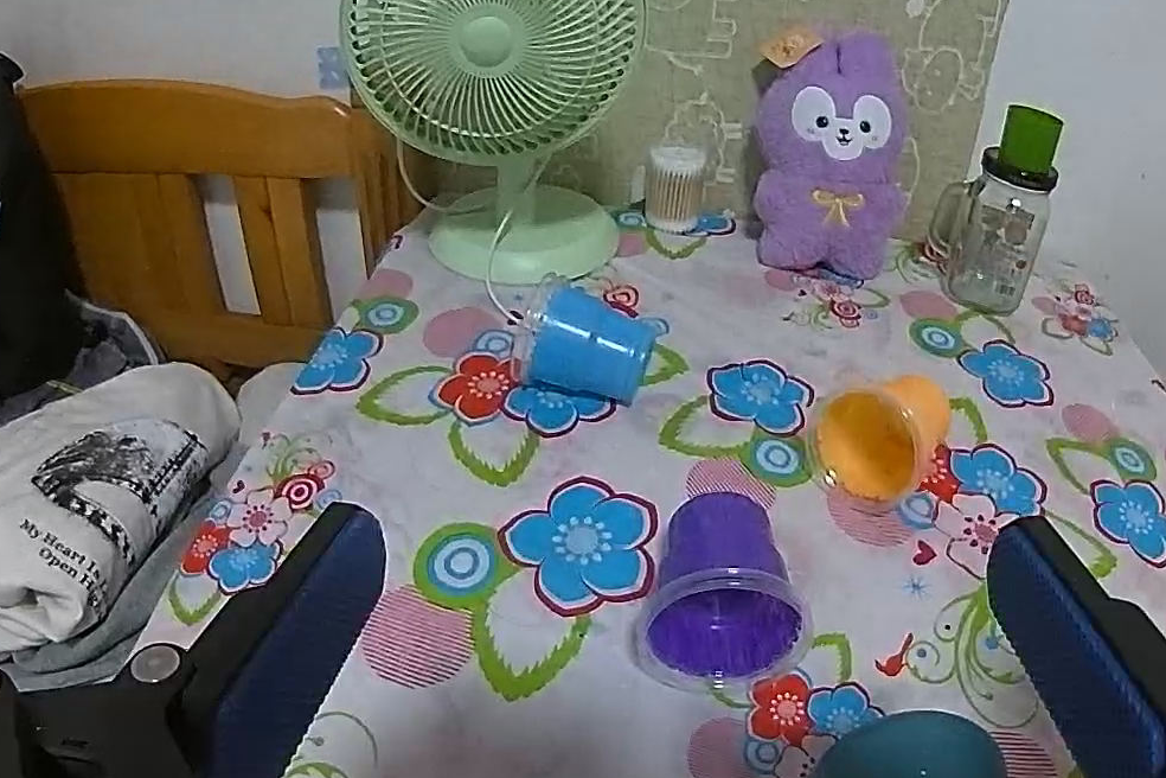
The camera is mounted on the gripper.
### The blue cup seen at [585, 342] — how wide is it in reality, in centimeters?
Probably around 7.6 centimeters.

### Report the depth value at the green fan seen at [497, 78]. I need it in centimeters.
I'd estimate 47.0 centimeters.

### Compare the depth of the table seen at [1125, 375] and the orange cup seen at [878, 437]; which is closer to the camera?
Should be the orange cup.

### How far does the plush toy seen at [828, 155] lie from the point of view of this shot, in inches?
I'd estimate 24.5 inches.

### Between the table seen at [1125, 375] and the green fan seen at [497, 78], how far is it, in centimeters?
Estimated: 57.9 centimeters.

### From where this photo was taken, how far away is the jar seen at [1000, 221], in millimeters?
597 millimeters.

